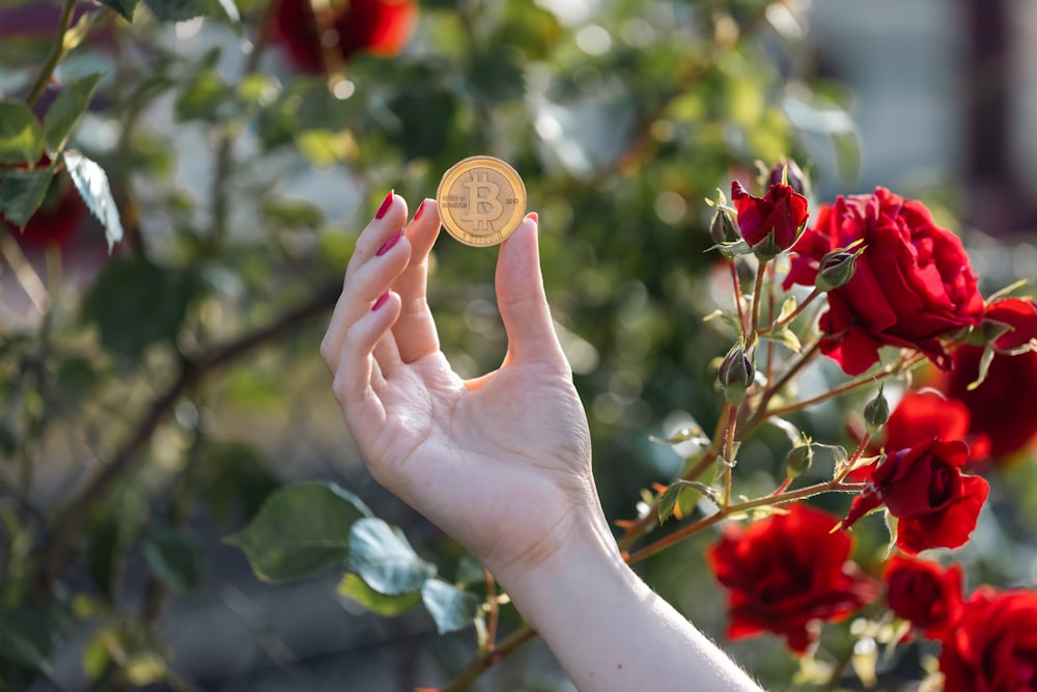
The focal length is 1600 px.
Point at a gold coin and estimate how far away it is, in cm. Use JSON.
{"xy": [481, 200], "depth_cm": 72.6}
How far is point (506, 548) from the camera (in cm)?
68.7
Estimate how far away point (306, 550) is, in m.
0.771
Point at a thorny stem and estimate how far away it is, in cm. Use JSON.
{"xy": [740, 508], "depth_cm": 68.6}
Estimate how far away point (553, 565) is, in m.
0.683
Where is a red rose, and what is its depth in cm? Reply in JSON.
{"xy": [889, 279], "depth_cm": 67.6}
